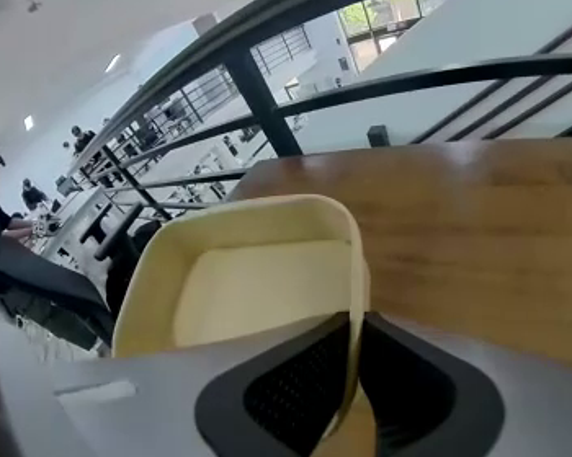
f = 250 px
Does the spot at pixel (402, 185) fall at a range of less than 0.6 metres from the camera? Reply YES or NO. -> YES
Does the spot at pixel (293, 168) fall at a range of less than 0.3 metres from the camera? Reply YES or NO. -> NO
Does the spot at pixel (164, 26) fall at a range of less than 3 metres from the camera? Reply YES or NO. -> NO
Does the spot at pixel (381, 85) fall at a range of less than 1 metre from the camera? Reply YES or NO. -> YES
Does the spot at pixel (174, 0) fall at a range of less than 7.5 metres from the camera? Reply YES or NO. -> YES
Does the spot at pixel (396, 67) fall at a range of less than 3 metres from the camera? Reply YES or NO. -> YES
